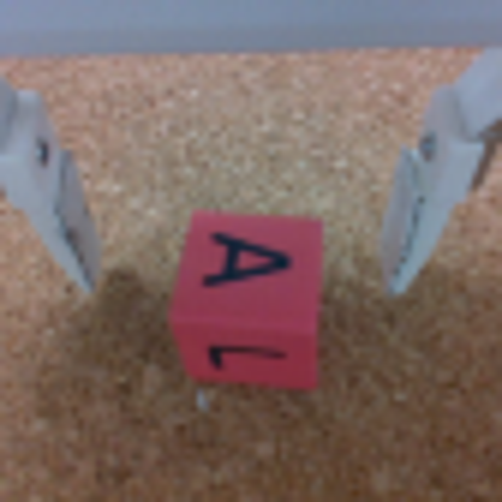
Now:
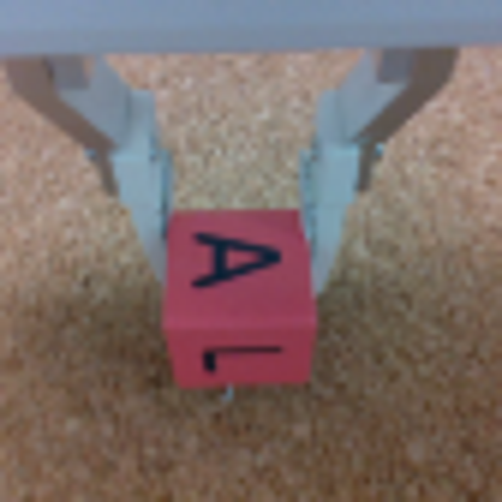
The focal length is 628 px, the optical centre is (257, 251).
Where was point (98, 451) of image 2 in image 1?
[59, 456]
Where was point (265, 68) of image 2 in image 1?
[275, 81]
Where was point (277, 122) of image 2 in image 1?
[280, 135]
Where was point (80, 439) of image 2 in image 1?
[44, 442]
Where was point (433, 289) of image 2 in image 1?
[419, 312]
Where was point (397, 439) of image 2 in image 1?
[363, 466]
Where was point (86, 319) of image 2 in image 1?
[65, 324]
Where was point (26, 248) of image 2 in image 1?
[18, 250]
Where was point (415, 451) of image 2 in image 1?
[380, 480]
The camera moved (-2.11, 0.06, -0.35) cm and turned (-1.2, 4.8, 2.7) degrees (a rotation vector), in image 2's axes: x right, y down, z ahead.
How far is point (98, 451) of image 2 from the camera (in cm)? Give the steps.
Same point in image 1: (59, 456)
Lens distortion: small
Without the rotation = (59, 456) rotated by (1.2, -4.8, -2.7) degrees = (11, 458)
Shift in x = 11 − 98 = -87 px
Pixels from centre = 11 − 257 = -246 px
Depth = (focal length × move right − pixels from centre × move ahead) / shift = (628 × (-2.11) − (-246) × (-0.35)) / (-87) = (-1325.08 − 86.1) / (-87) = -1411.18 / (-87) = 16.2 cm
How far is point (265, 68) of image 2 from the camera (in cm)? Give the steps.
Same point in image 1: (275, 81)
Lens distortion: small
Without the rotation = (275, 81) rotated by (1.2, -4.8, -2.7) degrees = (214, 67)
Shift in x = 214 − 265 = -51 px
Pixels from centre = 214 − 257 = -43 px
Depth = (focal length × move right − pixels from centre × move ahead) / shift = (628 × (-2.11) − (-43) × (-0.35)) / (-51) = (-1325.08 − 15.05) / (-51) = -1340.13 / (-51) = 26.3 cm
